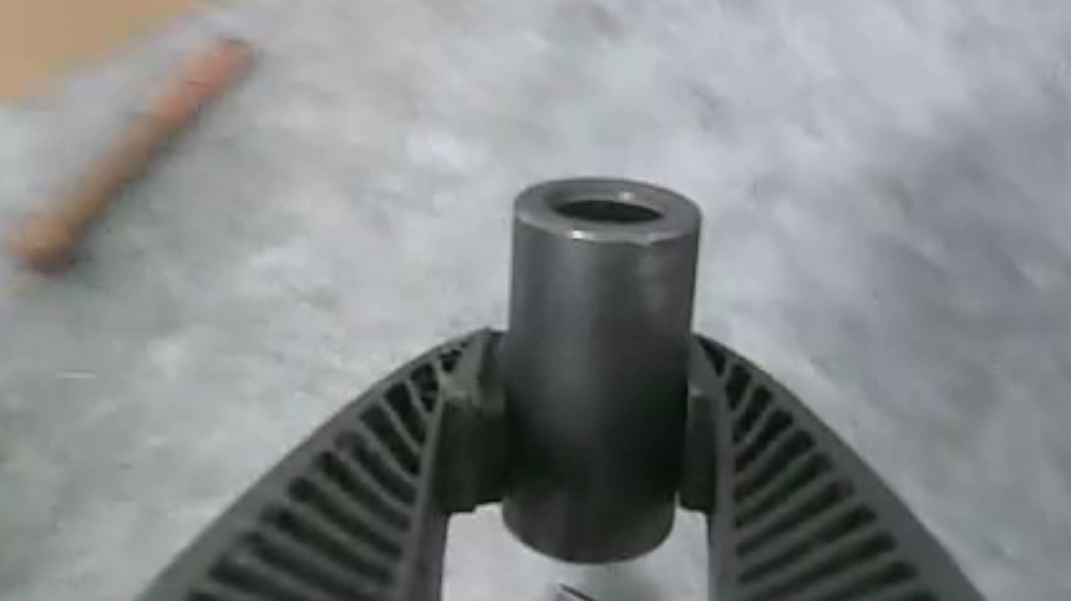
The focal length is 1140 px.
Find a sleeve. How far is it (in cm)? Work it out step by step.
Position in the image: (605, 303)
Edges: (585, 562), (606, 177)
Apparent size = √((606 - 585)² + (562 - 177)²) = 386 px
True size ≈ 4.3 cm
Depth = focal length · true size / apparent size = 1140 · 4.3 / 386 = 12.7 cm
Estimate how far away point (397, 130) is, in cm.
27.8
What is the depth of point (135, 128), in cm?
28.5
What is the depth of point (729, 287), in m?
0.24
